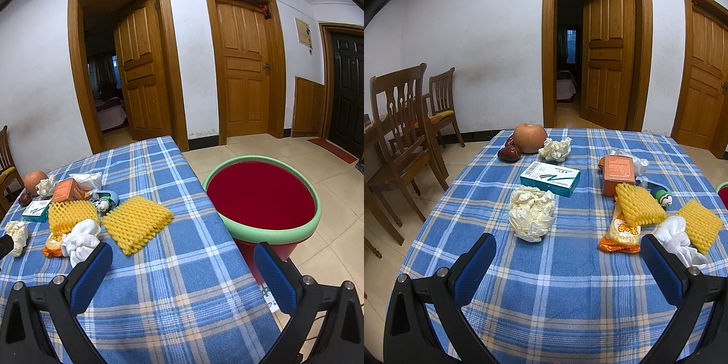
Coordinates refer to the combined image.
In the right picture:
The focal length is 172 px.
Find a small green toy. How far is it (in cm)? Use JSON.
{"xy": [663, 196], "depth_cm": 23.4}
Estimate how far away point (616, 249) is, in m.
0.182
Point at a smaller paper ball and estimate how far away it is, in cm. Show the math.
Location: (555, 149)
Edge pixels: (542, 147), (570, 150)
Apparent size = √((570 − 542)² + (150 − 147)²) = 28 px
True size ≈ 5.5 cm
Distance = focal length × true size / apparent size = 172 × 5.5 / 28 = 33.8 cm
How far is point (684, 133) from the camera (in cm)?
172.2
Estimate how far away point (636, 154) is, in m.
0.373
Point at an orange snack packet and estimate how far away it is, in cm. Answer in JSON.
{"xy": [621, 234], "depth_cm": 18.6}
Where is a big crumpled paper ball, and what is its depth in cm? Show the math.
Location: (532, 213)
Edge pixels: (508, 210), (555, 219)
Apparent size = √((555 − 508)² + (219 − 210)²) = 48 px
True size ≈ 5.5 cm
Distance = focal length × true size / apparent size = 172 × 5.5 / 48 = 19.7 cm
